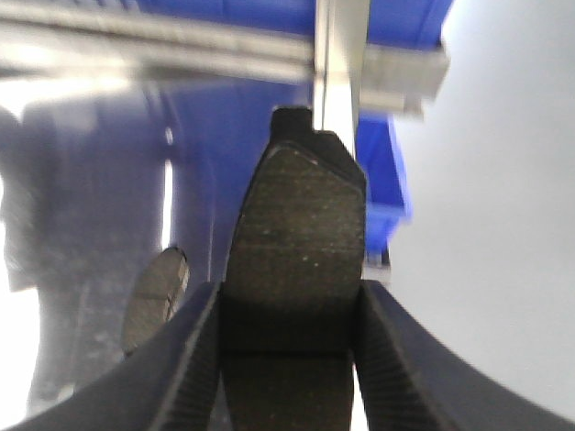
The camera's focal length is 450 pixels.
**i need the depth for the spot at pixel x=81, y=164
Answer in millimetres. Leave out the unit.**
498

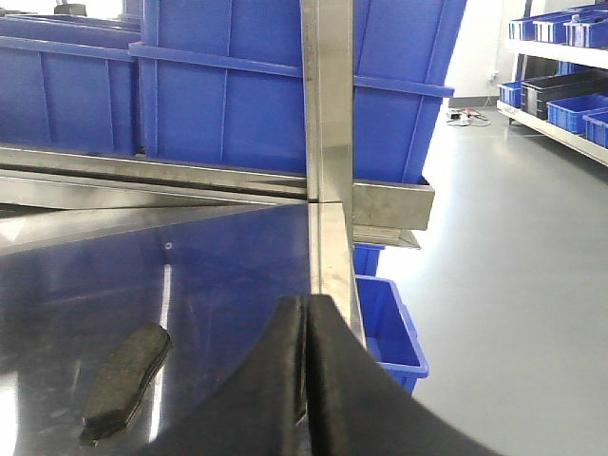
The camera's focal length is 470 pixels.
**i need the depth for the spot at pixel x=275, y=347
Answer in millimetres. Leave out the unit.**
90

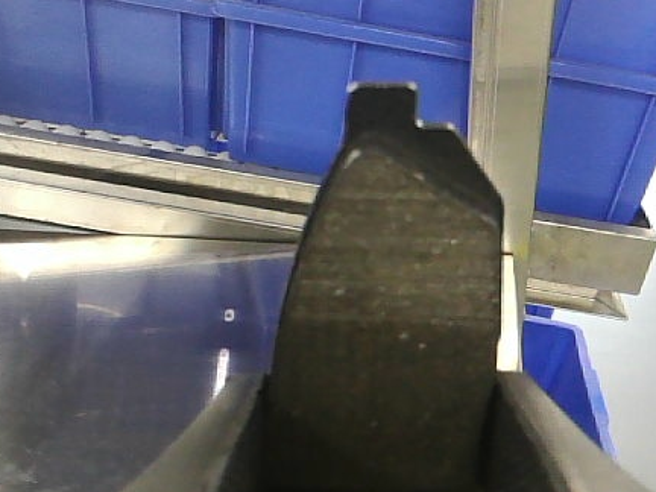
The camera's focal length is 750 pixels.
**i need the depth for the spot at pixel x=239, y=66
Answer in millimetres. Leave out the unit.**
768

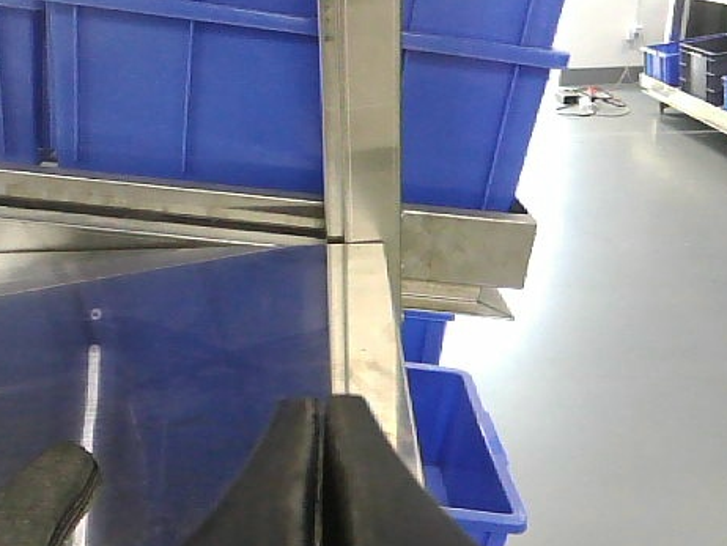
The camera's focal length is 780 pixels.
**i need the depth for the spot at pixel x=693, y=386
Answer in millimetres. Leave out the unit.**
1888

